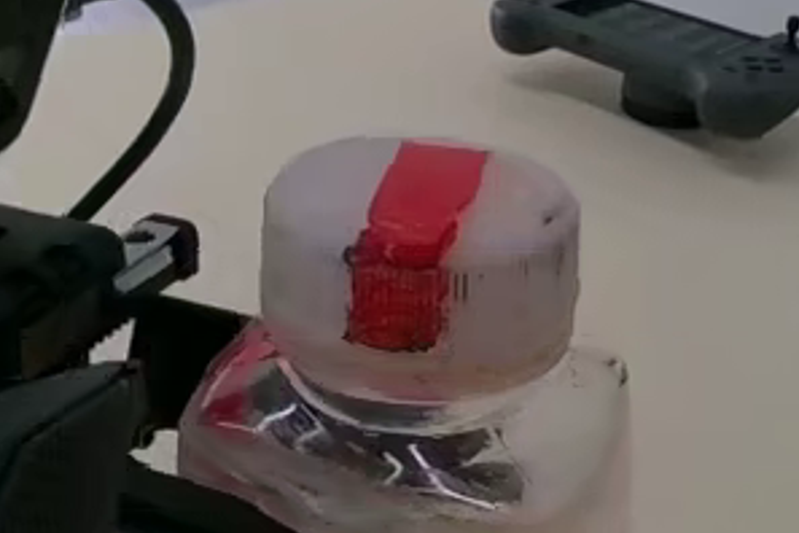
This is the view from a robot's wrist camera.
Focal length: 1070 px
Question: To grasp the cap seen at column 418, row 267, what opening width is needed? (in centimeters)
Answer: Around 3.6cm, I'd say.

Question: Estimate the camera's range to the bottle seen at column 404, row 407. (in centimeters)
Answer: Depth: 12.2cm.

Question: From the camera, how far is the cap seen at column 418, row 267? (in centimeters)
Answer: About 11.0cm.

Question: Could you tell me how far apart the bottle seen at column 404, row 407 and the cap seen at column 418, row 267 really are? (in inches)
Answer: Just about 0.8in.

